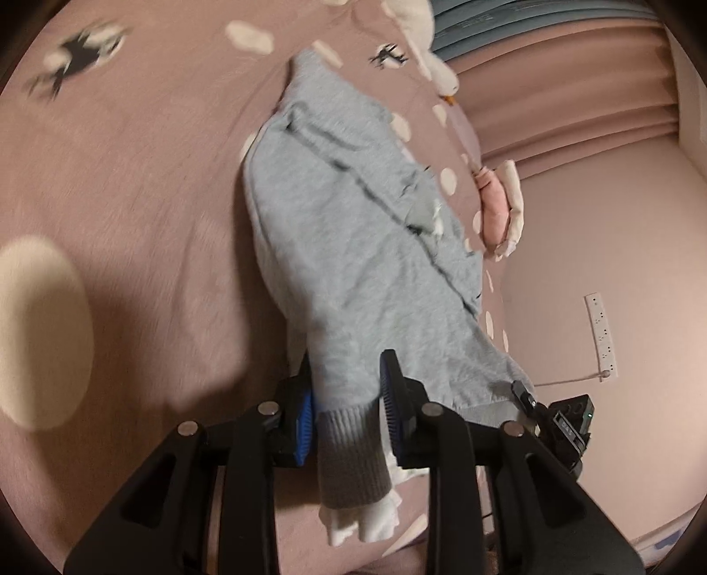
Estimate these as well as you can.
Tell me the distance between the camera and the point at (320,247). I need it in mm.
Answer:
189 millimetres
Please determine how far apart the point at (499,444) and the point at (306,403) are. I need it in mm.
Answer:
64 millimetres
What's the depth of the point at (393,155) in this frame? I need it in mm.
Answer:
348 millimetres
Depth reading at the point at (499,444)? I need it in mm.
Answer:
61 millimetres
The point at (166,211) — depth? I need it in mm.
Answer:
109 millimetres
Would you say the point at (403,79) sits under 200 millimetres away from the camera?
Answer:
no
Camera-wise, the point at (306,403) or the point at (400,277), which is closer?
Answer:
the point at (306,403)
